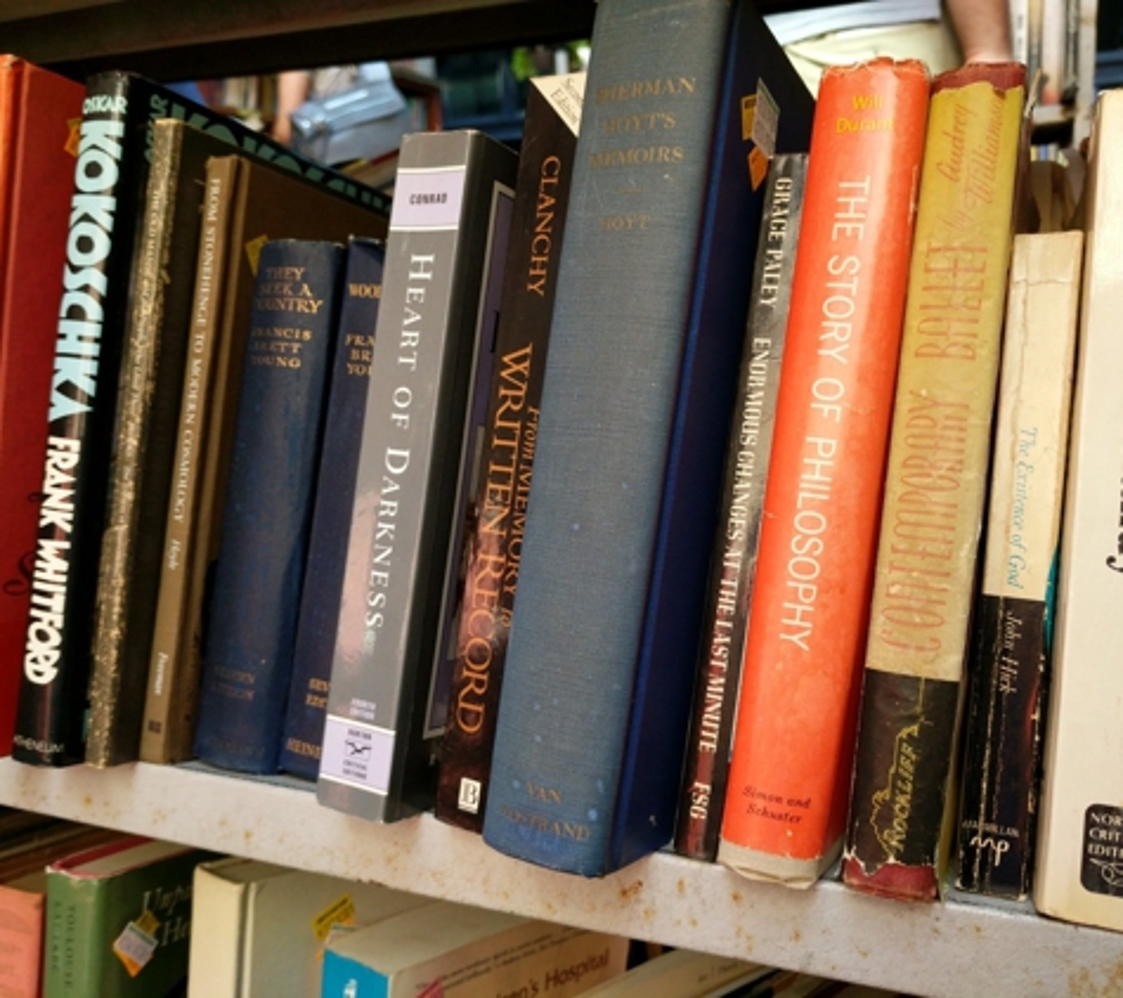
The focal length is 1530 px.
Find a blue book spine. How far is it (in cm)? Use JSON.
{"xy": [334, 509], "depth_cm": 49.6}
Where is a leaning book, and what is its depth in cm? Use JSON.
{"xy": [98, 389], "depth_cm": 50.2}
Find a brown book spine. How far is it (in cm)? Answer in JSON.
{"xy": [507, 443], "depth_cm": 46.2}
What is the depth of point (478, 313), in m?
0.470
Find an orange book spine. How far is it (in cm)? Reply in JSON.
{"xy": [826, 478], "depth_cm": 42.2}
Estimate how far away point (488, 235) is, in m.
0.470
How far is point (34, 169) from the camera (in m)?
0.518
